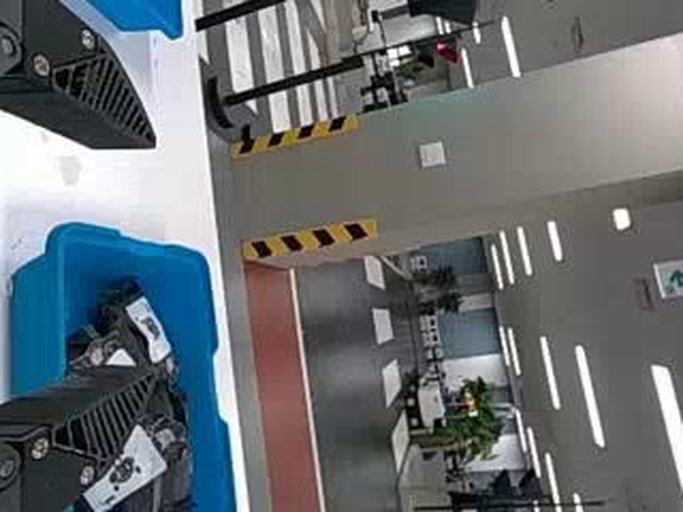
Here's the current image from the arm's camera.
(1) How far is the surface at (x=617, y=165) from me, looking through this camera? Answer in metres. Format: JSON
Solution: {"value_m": 2.29}
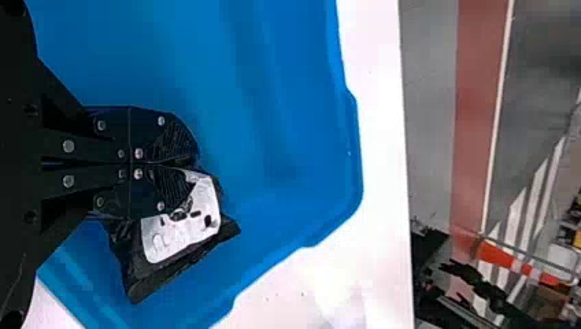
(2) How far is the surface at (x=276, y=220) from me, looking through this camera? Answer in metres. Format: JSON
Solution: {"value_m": 0.29}
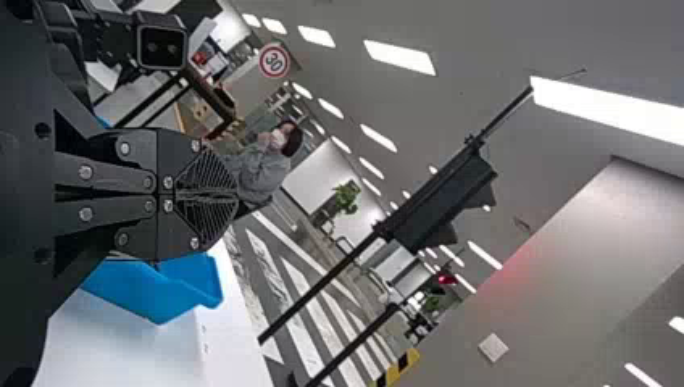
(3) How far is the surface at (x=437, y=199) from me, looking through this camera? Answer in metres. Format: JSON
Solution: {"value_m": 2.07}
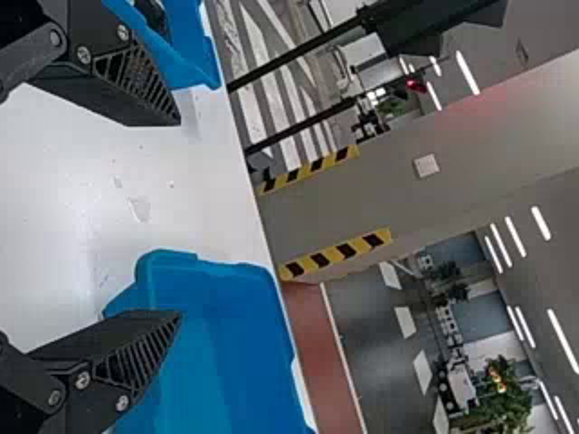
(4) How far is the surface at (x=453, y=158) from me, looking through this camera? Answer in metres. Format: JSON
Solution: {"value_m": 2.37}
